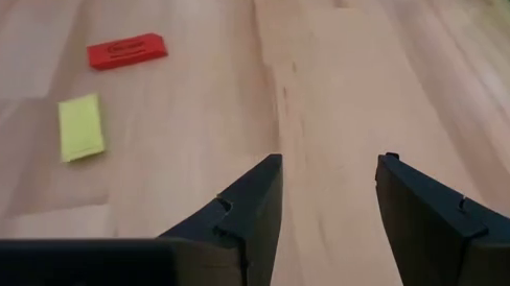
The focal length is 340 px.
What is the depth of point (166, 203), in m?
0.176
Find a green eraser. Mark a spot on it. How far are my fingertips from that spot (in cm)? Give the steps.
Where the fingertips would meet: at (334, 166), depth ≈ 10.9 cm
Green eraser: at (82, 140), depth ≈ 18.7 cm
Ahead = object depth − fingertip depth = 18.7 − 10.9 = 7.8 cm
Right of the fingertips ≈ -13.3 cm
Down from the fingertips ≈ -0.1 cm
Straight-line distance = √(ahead² + right² + down²) = √(7.8² + (-13.3)² + (-0.1)²) = 15.4 cm
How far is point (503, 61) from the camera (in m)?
0.277
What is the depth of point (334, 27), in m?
0.282
